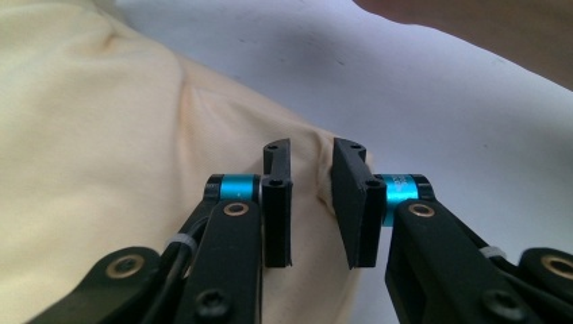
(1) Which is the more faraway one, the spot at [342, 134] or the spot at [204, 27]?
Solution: spot at [204, 27]
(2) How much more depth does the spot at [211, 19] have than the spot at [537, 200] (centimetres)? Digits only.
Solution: 4.4
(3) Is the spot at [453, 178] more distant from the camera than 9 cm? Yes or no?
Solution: Yes
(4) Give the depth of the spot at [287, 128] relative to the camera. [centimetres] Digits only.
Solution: 12.6
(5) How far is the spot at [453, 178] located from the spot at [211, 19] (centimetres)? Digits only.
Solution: 16.1
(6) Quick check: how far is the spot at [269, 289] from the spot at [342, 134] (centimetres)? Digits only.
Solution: 7.8
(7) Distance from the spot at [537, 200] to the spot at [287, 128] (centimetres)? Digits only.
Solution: 12.0
